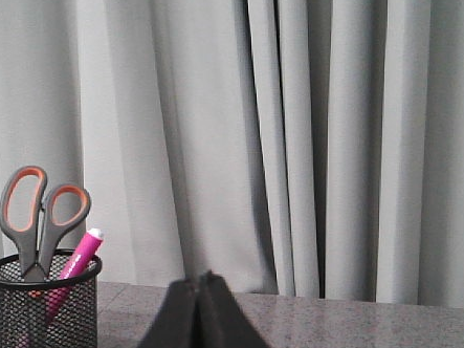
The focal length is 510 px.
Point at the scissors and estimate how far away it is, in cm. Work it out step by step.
Pixel: (35, 261)
Edge pixels: (1, 200), (60, 238)
Size in pixels = √((60 - 1)² + (238 - 200)²) = 70 px
Real size ≈ 6.1 cm
Depth = focal length · real size / size in pixels = 510 · 6.1 / 70 = 44.4 cm
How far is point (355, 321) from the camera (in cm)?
55.1
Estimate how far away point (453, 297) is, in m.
0.615
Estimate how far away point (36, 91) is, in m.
0.659
